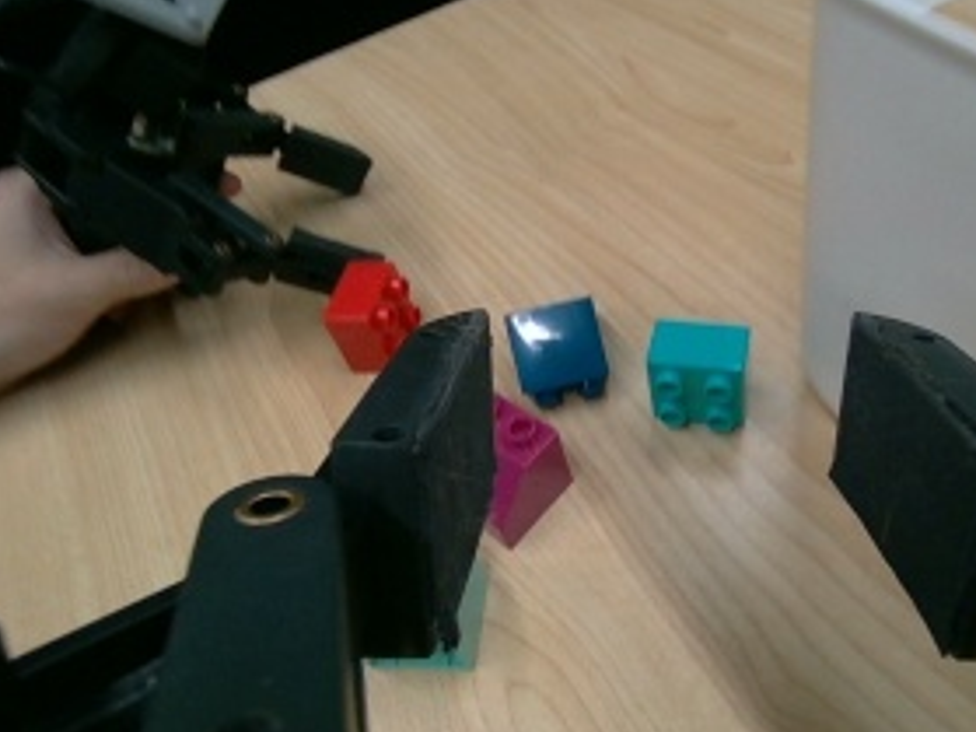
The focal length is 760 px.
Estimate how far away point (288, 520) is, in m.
0.07
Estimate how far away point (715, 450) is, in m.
0.26
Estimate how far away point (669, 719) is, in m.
0.20
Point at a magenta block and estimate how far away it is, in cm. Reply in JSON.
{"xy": [533, 478], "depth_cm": 23.4}
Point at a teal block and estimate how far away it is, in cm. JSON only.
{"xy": [697, 348], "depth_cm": 24.6}
